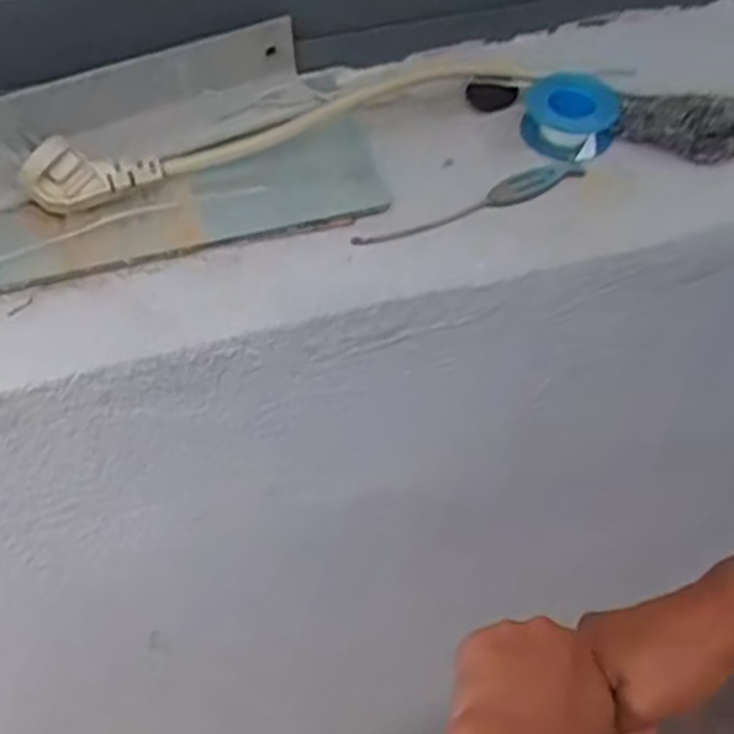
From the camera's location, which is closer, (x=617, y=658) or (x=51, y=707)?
(x=617, y=658)

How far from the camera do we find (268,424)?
0.498 meters

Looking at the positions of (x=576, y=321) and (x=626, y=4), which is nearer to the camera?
(x=576, y=321)

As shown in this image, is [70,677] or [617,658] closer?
[617,658]

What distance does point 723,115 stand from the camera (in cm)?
47.1

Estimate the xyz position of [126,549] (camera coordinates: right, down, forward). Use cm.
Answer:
(-14.4, 10.9, 53.5)

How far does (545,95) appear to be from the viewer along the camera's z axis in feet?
1.645

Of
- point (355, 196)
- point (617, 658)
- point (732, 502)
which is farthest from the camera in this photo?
point (732, 502)

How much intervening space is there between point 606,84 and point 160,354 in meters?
0.297

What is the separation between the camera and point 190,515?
1.739 ft

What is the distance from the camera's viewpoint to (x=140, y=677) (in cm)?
65.0

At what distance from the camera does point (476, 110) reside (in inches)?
20.90

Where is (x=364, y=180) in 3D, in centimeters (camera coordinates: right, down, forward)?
(-0.1, -10.9, 52.2)

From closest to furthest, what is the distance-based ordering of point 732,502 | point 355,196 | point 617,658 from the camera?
point 617,658 → point 355,196 → point 732,502

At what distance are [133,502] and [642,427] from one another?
1.033 ft

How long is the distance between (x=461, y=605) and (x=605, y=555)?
113 mm

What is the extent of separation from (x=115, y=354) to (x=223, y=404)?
0.220 ft

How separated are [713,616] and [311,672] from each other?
34.9 cm

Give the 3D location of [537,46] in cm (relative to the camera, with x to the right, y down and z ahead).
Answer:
(10.7, -20.2, 56.4)

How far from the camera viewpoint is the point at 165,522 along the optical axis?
0.528 meters

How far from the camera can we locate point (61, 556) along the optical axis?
0.519 meters

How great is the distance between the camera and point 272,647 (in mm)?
666

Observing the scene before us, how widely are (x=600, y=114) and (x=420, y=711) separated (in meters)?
0.518
